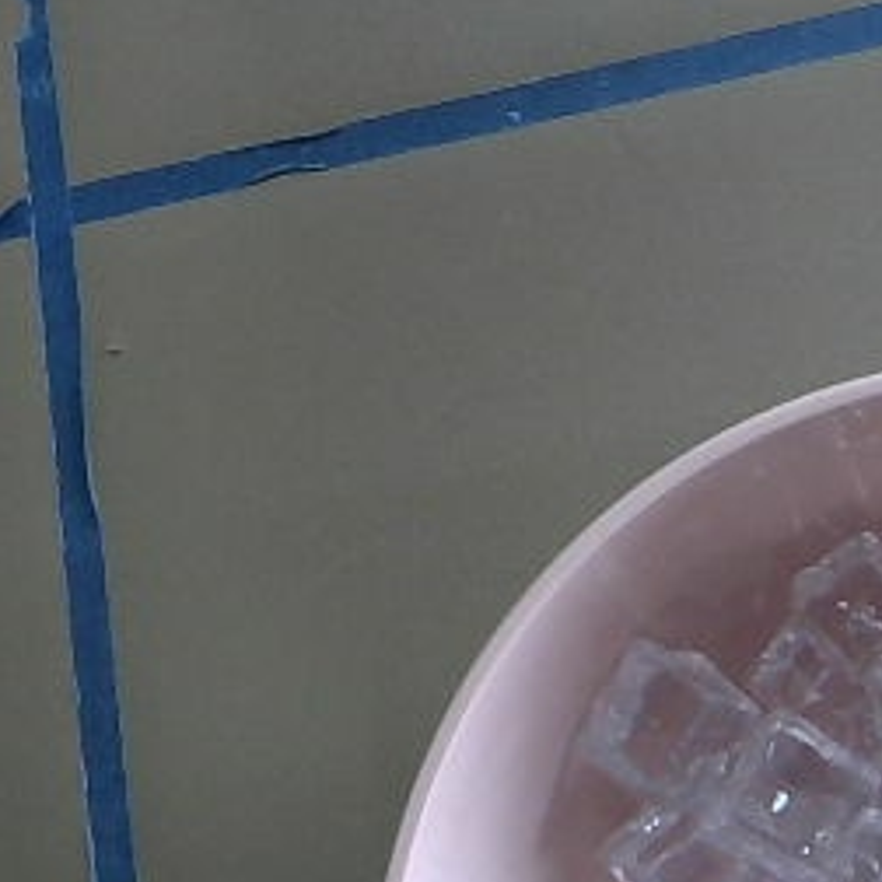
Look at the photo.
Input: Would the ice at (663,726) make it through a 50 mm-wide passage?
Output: Yep.
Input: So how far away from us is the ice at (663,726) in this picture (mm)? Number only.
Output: 298
